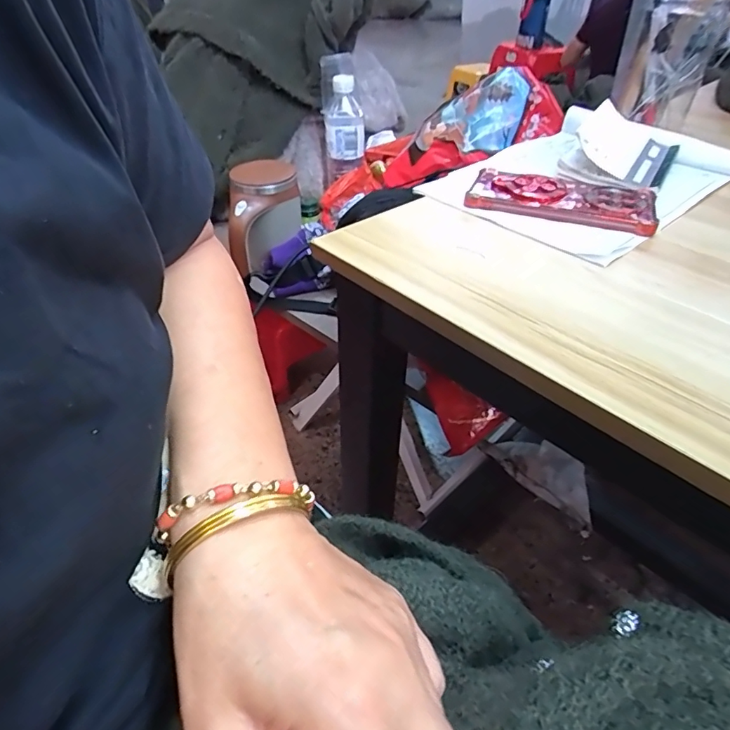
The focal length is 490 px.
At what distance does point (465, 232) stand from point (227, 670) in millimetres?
381

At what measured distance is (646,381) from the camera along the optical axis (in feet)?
0.94

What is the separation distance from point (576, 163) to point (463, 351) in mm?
311

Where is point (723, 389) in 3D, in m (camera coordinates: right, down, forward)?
(0.205, 0.014, 0.283)

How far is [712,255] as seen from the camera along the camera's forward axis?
0.41m

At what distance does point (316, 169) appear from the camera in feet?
2.75

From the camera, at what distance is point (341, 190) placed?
0.80m

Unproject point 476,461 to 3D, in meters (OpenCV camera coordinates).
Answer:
(0.241, 0.209, 1.072)

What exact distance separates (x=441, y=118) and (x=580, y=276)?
46.5 centimetres

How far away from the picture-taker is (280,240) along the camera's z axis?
671mm

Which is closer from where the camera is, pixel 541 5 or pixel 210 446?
pixel 210 446

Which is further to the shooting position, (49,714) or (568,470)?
(568,470)

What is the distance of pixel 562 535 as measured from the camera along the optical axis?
3.221 ft

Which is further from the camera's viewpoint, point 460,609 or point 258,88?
point 258,88

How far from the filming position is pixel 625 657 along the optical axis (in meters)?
0.19

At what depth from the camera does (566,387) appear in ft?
0.94

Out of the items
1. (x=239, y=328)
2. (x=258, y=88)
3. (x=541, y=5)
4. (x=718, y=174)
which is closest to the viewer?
(x=239, y=328)

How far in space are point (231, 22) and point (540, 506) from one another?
40.00 inches

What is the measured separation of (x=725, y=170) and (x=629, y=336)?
0.36m

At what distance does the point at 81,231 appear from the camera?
13.8 centimetres

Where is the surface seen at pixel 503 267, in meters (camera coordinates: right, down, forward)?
(0.112, -0.079, 0.399)

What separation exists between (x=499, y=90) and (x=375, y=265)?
51.1cm

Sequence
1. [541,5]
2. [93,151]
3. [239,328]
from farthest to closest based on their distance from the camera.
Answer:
[541,5] → [239,328] → [93,151]
